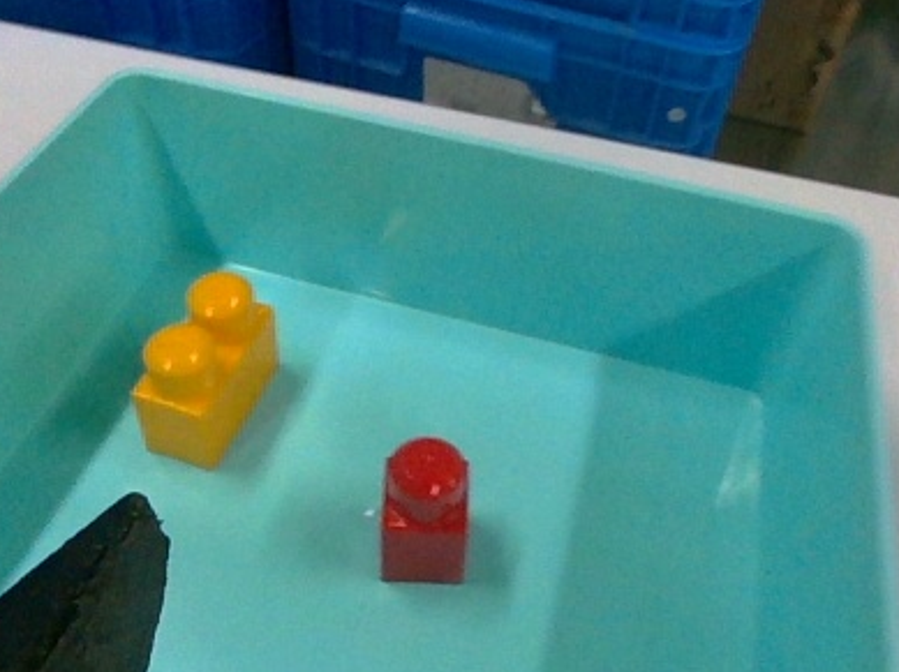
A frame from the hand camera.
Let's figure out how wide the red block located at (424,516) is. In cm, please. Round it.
3 cm.
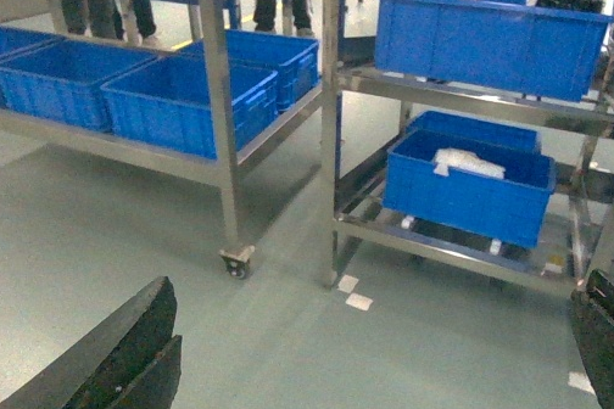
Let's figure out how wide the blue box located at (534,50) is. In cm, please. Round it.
17 cm.
